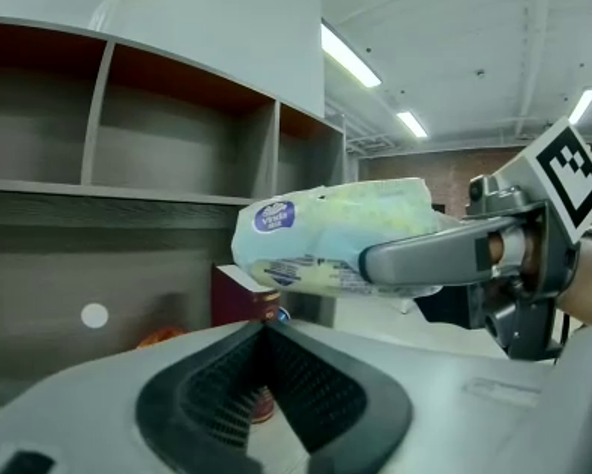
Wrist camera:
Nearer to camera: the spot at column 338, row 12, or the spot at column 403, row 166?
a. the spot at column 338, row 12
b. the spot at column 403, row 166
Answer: a
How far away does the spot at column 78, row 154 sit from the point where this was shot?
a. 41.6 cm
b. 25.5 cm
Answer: b
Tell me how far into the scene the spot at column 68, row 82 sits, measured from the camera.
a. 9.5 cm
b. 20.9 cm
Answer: b
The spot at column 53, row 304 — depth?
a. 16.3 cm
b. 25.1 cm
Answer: b
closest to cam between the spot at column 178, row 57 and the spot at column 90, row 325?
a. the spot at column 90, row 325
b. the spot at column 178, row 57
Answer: b
